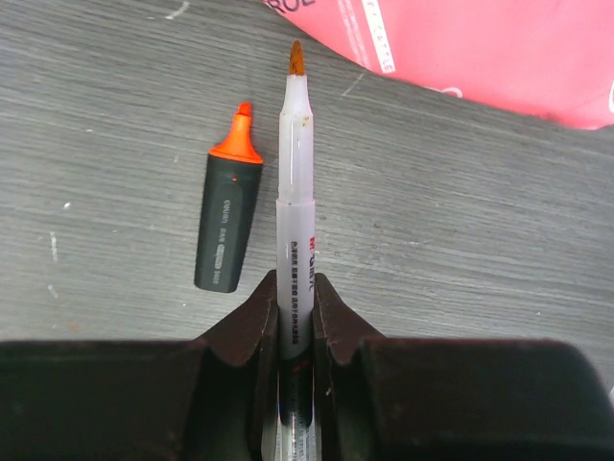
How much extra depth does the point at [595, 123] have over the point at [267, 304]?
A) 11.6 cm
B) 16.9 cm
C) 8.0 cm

C

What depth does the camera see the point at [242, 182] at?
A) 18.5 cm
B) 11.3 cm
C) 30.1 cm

A

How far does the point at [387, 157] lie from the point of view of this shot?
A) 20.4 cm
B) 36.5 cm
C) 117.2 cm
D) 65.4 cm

A

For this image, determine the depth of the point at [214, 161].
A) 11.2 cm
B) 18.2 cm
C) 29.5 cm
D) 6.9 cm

B

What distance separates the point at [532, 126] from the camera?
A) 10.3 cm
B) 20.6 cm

B

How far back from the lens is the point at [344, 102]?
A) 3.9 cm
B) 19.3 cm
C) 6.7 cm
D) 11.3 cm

B

